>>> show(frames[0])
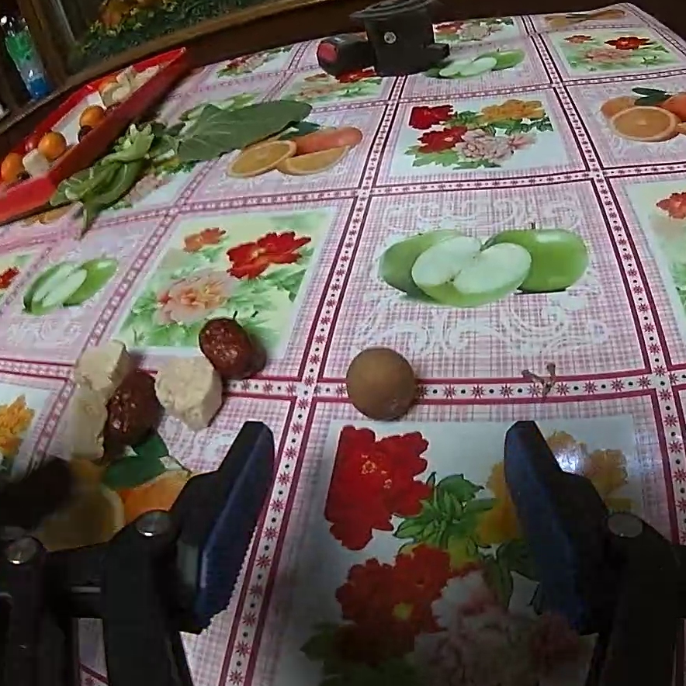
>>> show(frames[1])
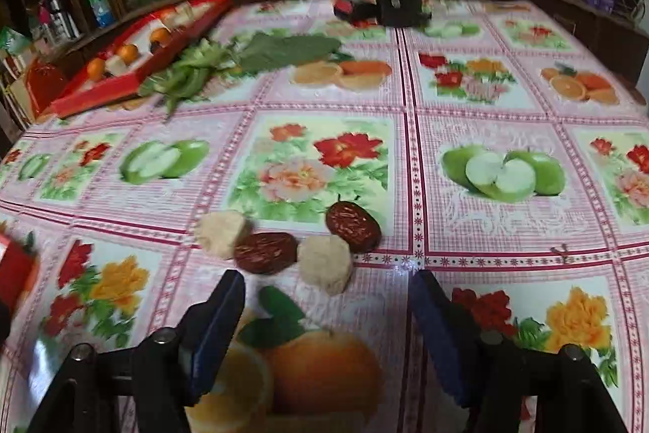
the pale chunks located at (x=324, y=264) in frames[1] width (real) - 0.8 in.
